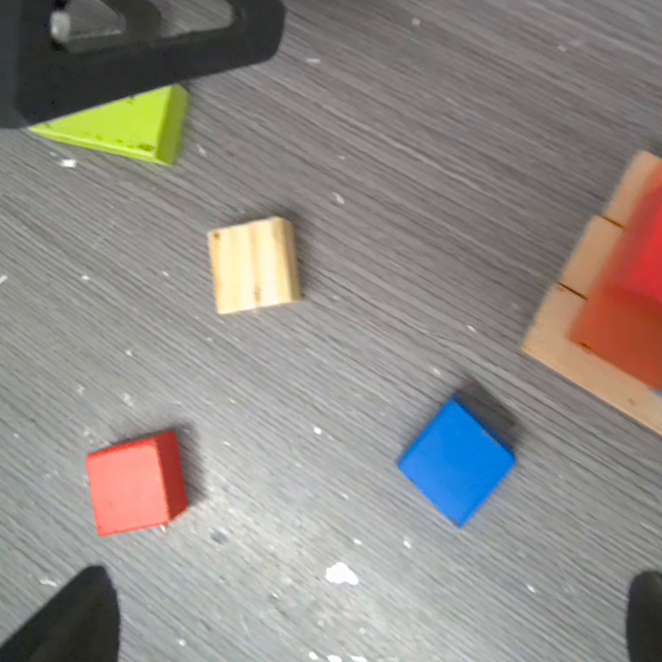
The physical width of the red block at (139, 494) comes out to 4 centimetres.
